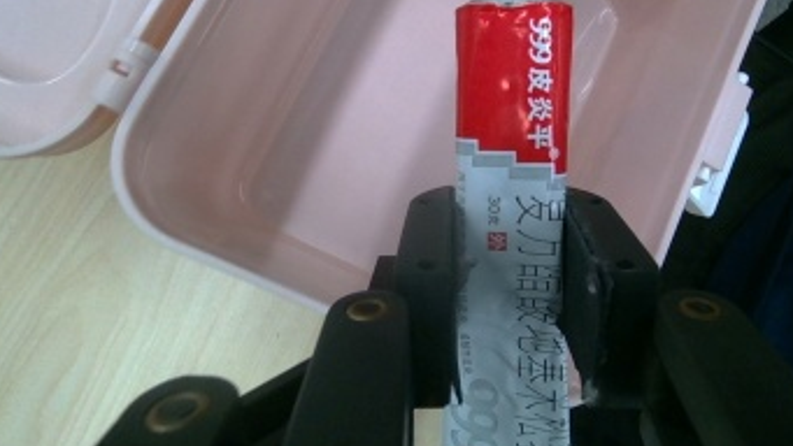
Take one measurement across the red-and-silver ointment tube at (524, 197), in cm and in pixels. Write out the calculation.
Physical size ≈ 2.0 cm
Opposite edges: (456, 197), (563, 197)
Size in the image = 563 - 456 = 107 px
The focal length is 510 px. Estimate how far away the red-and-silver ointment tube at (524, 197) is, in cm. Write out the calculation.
Depth = focal length * physical size / size in the image = 510 * 2.0 / 107 = 9.5 cm
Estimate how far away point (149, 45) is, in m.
0.137
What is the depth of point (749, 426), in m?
0.050
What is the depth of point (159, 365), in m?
0.244
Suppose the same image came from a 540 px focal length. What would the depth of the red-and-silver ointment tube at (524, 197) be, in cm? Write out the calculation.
Depth = focal length * physical size / size in the image = 540 * 2.0 / 107 = 10.1 cm
